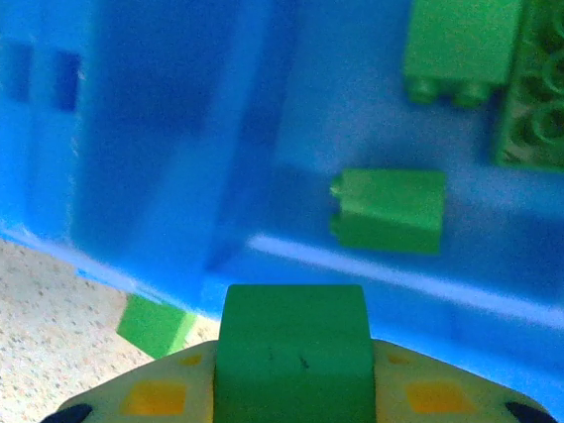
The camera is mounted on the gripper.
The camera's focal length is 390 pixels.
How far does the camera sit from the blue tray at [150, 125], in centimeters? About 9.1 centimeters.
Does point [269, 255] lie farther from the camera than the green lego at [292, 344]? yes
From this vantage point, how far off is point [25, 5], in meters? It's roughly 0.071 meters from the lens.
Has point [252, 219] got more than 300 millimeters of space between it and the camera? no
